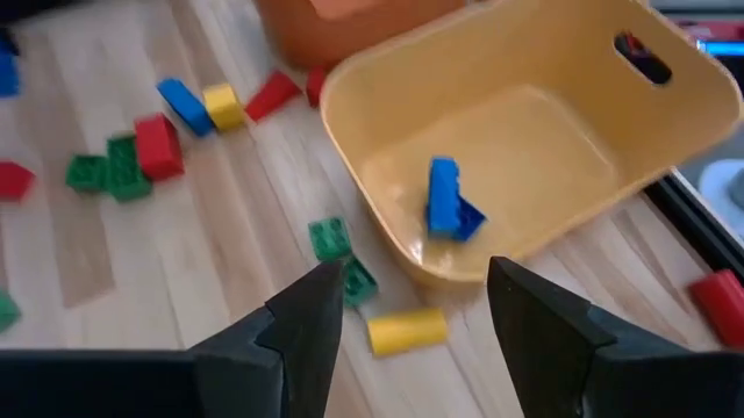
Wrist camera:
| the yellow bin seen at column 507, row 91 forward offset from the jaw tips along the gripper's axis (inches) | 13.0 |
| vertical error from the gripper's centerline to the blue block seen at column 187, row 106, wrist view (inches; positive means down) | -0.8 |
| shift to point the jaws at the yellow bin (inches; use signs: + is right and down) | [5.1, -1.4] |
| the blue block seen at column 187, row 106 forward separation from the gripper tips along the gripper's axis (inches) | 11.8 |
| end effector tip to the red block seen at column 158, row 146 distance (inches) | 13.7 |
